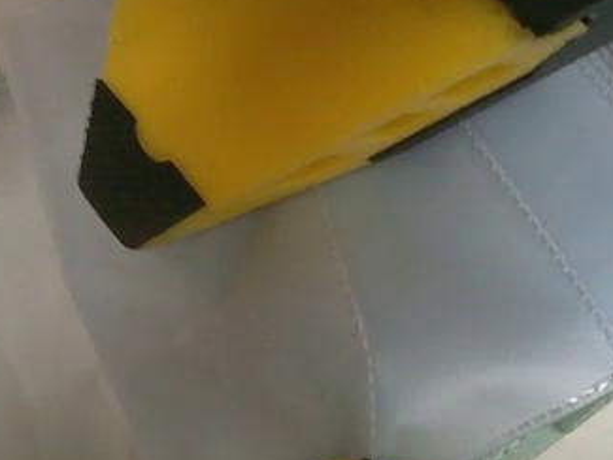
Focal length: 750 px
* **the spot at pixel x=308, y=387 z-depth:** 104 mm.
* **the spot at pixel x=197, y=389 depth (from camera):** 108 mm.
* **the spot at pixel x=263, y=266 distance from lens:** 111 mm.
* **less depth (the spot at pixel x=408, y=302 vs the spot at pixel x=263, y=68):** The spot at pixel x=263, y=68.
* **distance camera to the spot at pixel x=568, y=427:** 100 mm.
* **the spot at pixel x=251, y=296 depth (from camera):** 110 mm.
